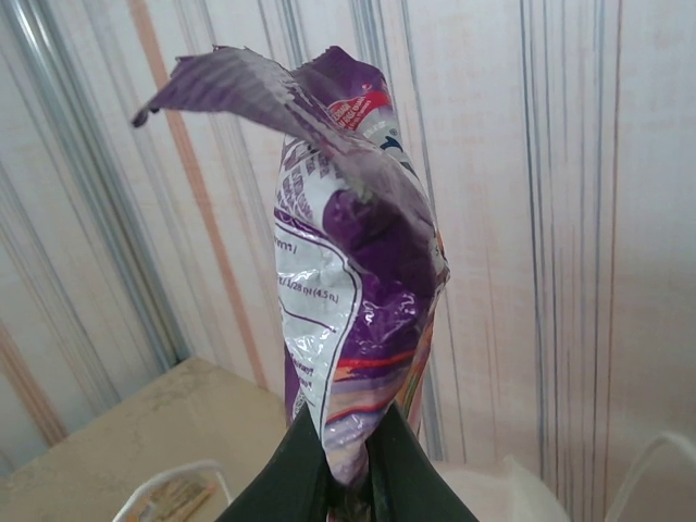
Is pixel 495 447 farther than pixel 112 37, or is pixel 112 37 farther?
pixel 112 37

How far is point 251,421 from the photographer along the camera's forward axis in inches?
27.34

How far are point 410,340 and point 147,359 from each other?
0.977 m

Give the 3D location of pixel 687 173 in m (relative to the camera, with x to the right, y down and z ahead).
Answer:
(0.210, -0.052, 0.260)

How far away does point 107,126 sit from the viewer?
73.9 cm

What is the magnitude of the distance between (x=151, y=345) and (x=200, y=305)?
8.52 inches

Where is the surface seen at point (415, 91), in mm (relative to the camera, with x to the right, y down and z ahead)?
(58, -137, 351)

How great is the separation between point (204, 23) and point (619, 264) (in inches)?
18.84

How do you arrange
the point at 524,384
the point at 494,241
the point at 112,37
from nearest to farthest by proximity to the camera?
the point at 494,241
the point at 524,384
the point at 112,37

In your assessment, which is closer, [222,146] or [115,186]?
[222,146]

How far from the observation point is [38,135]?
735 mm

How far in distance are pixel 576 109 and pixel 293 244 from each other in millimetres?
284

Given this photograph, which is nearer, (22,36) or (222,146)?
(222,146)

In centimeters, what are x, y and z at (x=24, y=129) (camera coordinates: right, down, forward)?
(-54.5, -21.8, 72.0)

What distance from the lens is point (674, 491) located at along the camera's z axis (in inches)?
13.76

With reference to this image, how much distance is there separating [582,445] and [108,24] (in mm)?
780

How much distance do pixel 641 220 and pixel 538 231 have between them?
0.068 m

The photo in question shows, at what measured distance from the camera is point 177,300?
85.9 centimetres

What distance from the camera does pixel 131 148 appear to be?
28.27 inches

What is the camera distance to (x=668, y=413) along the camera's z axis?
1.074 ft

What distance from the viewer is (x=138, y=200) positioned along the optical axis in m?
0.782

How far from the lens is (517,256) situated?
354 mm

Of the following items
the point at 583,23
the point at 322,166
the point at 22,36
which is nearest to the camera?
the point at 322,166
